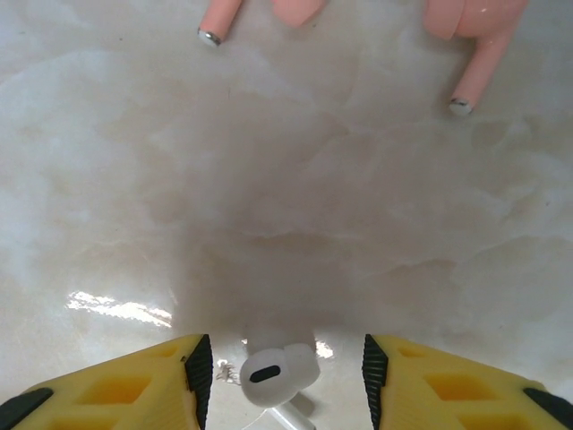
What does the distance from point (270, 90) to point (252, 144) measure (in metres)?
0.015

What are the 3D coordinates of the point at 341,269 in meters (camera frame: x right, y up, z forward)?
(0.016, -0.014, 0.101)

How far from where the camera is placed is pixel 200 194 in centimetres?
9.7

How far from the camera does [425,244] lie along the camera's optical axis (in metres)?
0.100

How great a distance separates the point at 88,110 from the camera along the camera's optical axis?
0.093 m

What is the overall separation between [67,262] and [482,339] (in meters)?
0.125

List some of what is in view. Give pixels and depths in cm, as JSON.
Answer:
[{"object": "white earbud", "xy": [278, 369], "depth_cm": 9.4}, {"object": "pink earbud", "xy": [221, 20], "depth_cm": 8.4}]

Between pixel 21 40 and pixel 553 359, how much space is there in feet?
0.574

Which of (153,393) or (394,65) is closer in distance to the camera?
(153,393)

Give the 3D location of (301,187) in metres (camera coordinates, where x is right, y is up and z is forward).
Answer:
(0.004, 0.009, 0.097)

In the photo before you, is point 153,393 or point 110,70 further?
point 110,70

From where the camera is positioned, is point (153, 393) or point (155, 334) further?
point (155, 334)

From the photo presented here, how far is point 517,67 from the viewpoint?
0.297ft

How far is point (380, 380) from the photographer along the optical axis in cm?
8.0

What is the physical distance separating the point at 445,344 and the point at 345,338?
31 mm

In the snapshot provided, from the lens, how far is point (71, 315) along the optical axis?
4.11 inches

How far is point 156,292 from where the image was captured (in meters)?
0.103

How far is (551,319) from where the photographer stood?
104mm
